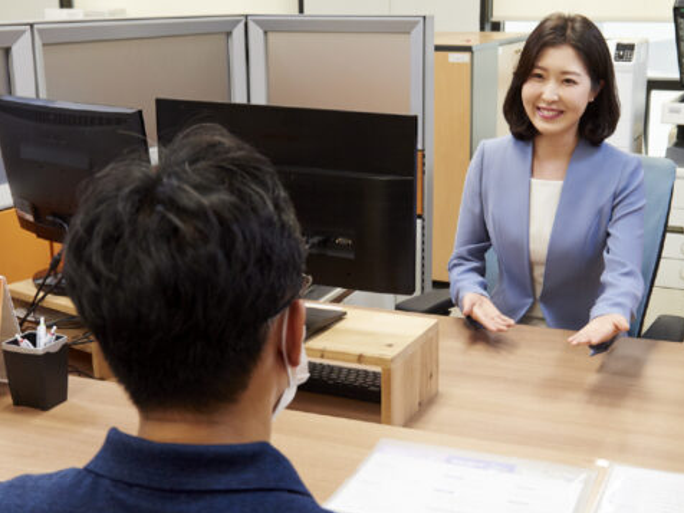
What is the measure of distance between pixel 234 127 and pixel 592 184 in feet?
2.77

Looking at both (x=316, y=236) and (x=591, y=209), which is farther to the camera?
(x=591, y=209)

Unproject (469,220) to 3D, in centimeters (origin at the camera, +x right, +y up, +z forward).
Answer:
(31, 9, 220)

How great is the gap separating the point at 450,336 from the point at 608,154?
2.00 feet

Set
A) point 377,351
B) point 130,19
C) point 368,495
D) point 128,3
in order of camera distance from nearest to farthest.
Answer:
point 368,495 → point 377,351 → point 130,19 → point 128,3

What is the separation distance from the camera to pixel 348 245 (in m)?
1.68

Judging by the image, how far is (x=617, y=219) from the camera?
2.05 meters

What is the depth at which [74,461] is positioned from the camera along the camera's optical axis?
1.33 m

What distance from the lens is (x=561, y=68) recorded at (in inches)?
81.7

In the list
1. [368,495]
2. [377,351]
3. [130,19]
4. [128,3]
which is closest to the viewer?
[368,495]

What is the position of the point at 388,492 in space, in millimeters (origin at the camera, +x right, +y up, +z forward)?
(62, -304, 1200)

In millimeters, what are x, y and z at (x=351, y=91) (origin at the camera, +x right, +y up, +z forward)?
(29, 472, 2627)

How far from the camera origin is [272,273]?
2.33 ft

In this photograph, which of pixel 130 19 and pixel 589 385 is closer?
pixel 589 385

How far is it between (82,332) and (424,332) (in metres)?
0.67

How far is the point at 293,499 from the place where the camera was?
26.5 inches

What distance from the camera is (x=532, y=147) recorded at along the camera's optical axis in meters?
2.18

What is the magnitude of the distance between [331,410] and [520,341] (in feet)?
1.45

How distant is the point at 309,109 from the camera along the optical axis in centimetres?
166

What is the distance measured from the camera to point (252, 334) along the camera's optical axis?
2.33 ft

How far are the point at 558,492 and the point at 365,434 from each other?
31cm

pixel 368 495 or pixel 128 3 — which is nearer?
pixel 368 495

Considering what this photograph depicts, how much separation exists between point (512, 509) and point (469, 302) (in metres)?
0.79
